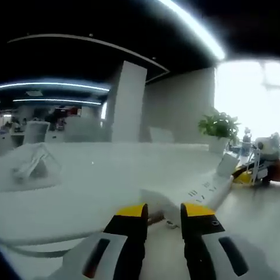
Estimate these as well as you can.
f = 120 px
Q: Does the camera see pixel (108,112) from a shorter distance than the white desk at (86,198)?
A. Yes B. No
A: B. No
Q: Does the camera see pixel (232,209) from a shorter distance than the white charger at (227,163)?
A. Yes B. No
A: A. Yes
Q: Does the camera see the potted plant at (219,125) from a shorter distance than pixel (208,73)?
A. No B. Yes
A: B. Yes
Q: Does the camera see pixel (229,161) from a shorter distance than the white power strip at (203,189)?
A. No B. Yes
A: A. No
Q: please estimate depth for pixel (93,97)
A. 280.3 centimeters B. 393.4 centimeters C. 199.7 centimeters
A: B. 393.4 centimeters
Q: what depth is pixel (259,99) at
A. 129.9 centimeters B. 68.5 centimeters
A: A. 129.9 centimeters
